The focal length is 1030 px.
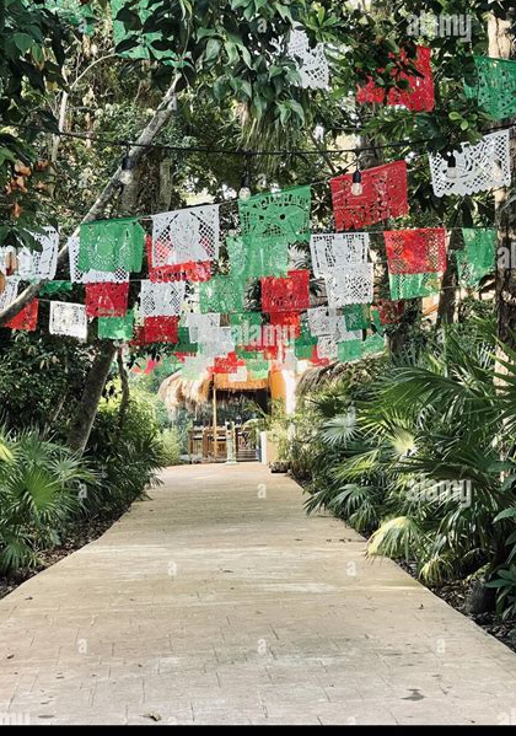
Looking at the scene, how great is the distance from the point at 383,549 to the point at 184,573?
1.91 m

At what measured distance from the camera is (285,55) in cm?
522

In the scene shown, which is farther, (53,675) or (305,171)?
(305,171)

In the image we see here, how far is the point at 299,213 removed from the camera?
9.91m

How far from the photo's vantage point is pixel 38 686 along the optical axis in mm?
5496

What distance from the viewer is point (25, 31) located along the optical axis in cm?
485

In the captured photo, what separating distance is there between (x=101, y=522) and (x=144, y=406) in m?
6.08

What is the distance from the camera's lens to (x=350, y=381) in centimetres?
1623

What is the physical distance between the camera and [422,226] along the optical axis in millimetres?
14256

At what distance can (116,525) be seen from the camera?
48.0ft

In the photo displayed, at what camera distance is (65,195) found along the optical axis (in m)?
13.7

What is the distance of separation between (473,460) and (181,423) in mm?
29145

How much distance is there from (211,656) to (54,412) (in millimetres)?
9067

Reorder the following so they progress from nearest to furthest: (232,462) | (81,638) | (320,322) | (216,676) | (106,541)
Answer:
(216,676) → (81,638) → (106,541) → (320,322) → (232,462)

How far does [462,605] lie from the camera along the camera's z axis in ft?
25.9

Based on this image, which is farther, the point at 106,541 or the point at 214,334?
the point at 214,334

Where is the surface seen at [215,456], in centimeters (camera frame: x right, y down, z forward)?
(-134, 279, 3249)

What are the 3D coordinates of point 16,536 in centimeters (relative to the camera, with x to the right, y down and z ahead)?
(-225, 157, 959)

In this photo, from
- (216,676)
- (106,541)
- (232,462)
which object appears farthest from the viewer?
(232,462)

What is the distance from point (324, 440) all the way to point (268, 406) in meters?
21.0

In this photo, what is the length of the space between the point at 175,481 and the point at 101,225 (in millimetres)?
13921

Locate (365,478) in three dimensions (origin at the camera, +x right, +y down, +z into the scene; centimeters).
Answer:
(132, 136, 1260)

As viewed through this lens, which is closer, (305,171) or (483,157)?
(483,157)
